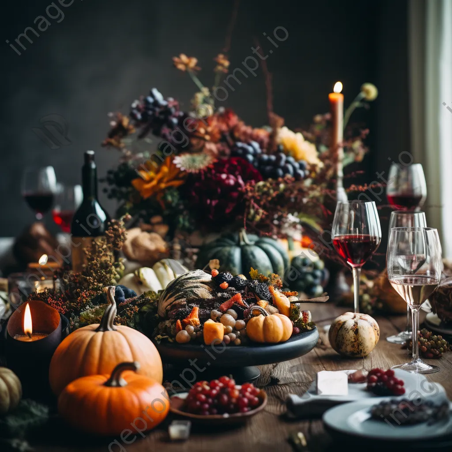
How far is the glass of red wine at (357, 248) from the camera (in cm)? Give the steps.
Edge pixels: (356, 200), (356, 312)
Real size ≈ 26.8 cm
Size in pixels = 312 − 200 = 112 px
Focal length ≈ 530 px
Depth = focal length × real size / size in pixels = 530 × 26.8 / 112 = 126.8 cm
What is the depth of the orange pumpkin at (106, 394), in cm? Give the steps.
Edge pixels: (57, 400), (169, 399)
Real size ≈ 17.8 cm
Size in pixels = √((169 − 57)² + (400 − 399)²) = 112 px
Depth = focal length × real size / size in pixels = 530 × 17.8 / 112 = 84.2 cm
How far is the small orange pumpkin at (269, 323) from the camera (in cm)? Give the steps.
Edge pixels: (246, 326), (292, 326)
Real size ≈ 9.2 cm
Size in pixels = 292 − 246 = 46 px
Depth = focal length × real size / size in pixels = 530 × 9.2 / 46 = 106.0 cm
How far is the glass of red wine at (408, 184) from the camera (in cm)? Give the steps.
Edge pixels: (406, 164), (406, 211)
Real size ≈ 14.5 cm
Size in pixels = 211 − 164 = 47 px
Depth = focal length × real size / size in pixels = 530 × 14.5 / 47 = 163.5 cm
